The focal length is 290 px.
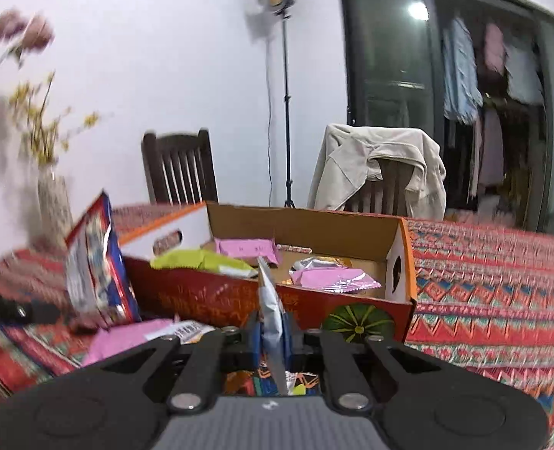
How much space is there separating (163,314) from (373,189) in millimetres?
1060

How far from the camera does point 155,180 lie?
0.924 meters

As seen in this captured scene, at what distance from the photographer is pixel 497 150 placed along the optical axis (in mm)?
2475

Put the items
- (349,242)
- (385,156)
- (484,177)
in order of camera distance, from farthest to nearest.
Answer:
(484,177) > (385,156) > (349,242)

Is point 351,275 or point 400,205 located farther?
point 400,205

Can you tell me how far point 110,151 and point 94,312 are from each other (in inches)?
27.61

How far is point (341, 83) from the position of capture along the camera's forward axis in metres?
1.742

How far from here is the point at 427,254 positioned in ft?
1.410

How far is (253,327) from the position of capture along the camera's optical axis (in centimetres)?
10.2

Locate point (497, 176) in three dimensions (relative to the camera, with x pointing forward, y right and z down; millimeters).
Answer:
(2604, 2613, -639)

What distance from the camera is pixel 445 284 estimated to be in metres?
0.331

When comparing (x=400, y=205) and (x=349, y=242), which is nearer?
(x=349, y=242)

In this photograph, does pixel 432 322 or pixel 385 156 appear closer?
pixel 432 322

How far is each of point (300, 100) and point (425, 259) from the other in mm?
1614

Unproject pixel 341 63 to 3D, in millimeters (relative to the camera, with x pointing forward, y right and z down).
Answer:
(1698, 441, -1119)

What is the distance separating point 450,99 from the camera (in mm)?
2017

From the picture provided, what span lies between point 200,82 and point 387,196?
3.188ft

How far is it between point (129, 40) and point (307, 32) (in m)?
1.316

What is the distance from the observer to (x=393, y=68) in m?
1.713

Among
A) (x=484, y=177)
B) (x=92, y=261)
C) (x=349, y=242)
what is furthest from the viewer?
(x=484, y=177)

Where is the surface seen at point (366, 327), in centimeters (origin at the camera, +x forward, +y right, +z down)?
(19.8, 6.8, 7.6)

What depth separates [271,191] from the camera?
1.928 m

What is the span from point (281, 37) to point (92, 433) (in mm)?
2051
